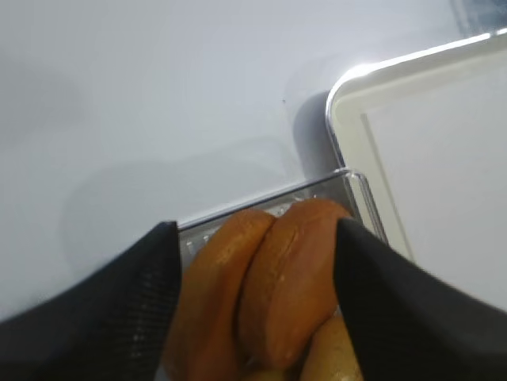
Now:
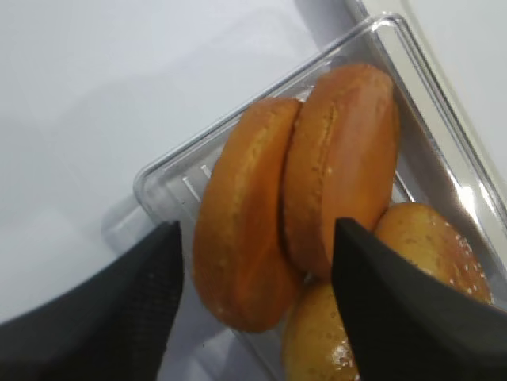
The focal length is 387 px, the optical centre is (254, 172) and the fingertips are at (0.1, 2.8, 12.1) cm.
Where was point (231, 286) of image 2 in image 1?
[186, 351]
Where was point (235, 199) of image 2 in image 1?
[206, 282]
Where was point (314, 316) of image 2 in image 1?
out of view
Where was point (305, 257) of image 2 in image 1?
[250, 341]
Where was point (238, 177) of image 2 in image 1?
[212, 266]
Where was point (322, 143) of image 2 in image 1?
[281, 256]
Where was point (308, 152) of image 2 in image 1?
[269, 260]
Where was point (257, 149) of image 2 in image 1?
[231, 249]
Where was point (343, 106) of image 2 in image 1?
[303, 232]
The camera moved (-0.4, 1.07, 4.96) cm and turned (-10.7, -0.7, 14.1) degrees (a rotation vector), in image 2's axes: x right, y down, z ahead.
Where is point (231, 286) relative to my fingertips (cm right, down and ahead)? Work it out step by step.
Match in image 1: (186, 351)
Lens distortion: small
Without the rotation = (186, 351) rotated by (10.7, 0.7, -14.1) degrees = (229, 279)
Disparity in y = 279 - 286 = -7 px, too small to triangulate
Estimated depth ≈ 12.6 cm
Right of the camera = (x - centre x) * depth / focal length = (231 - 254) * 12.6 / 387 = -0.7 cm
Down from the camera = (y - centre y) * depth / focal length = (286 - 172) * 12.6 / 387 = 3.7 cm
From the fingertips = (right, down, depth) - fingertips = (-0.7, 3.7, 12.6) - (0.1, 2.8, 12.1) = (-0.8, 0.9, 0.5) cm
Between the fingers? maybe
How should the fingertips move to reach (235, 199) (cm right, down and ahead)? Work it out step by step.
Match in image 1: (206, 282)
Lens distortion: small
Without the rotation = (206, 282) rotated by (10.7, 0.7, -14.1) degrees = (231, 215)
Disparity in y = 215 - 199 = 16 px
Pixels from centre = 215 - 172 = 43 px
Depth = (focal length * move down - pixels from centre * move ahead) / disparity = (387 * 1.07 - 43 * 4.96) / 16 = (414.09 - 213.28) / 16 = 200.81 / 16 = 12.6 cm
Right of the camera = (x - centre x) * depth / focal length = (235 - 254) * 12.6 / 387 = -0.6 cm
Down from the camera = (y - centre y) * depth / focal length = (199 - 172) * 12.6 / 387 = 0.9 cm
From the fingertips = (right, down, depth) - fingertips = (-0.6, 0.9, 12.6) - (0.1, 2.8, 12.1) = (-0.7, -1.9, 0.5) cm
Between the fingers? maybe
